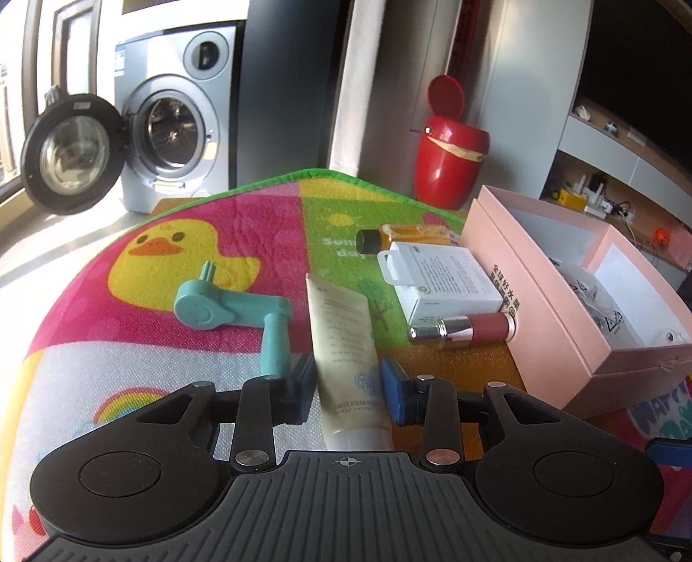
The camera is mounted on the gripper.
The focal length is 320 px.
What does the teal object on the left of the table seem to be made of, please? It seems to be made of plastic.
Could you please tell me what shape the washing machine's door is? Round
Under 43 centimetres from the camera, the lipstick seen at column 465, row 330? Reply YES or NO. YES.
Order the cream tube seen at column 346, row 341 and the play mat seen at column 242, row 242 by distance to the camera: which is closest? cream tube
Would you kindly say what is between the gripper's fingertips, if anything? A pale cream-coloured tube
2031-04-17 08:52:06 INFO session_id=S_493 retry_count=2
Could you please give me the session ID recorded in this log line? S_493
